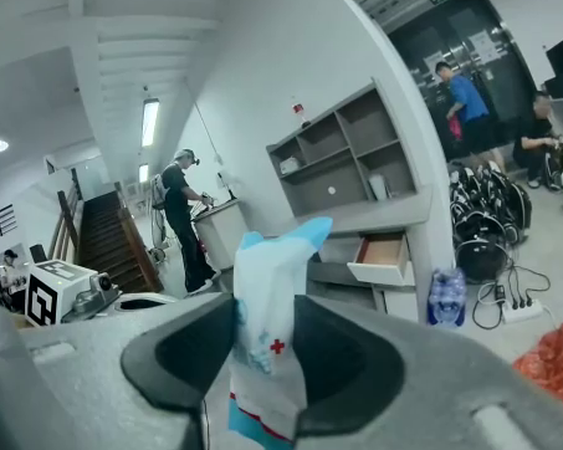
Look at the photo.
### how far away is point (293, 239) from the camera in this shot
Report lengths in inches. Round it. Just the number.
4

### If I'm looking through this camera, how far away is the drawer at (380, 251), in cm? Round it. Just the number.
77

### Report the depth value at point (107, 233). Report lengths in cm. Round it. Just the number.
286

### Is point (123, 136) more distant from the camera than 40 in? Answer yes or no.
Yes

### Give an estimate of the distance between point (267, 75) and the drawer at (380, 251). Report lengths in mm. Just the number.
1406

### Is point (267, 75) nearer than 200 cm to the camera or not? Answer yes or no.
Yes

